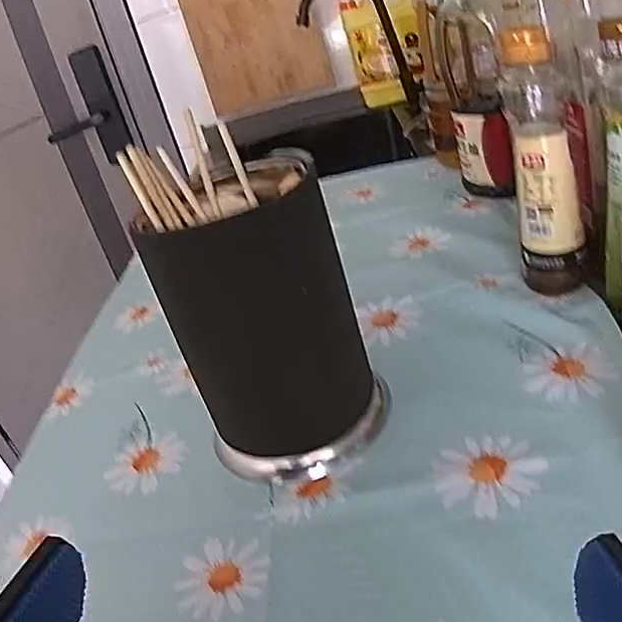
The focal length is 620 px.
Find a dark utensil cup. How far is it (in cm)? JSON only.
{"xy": [251, 290], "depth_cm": 30.7}
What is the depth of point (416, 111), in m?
1.035
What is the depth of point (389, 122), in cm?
114.0
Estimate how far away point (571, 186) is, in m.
0.407
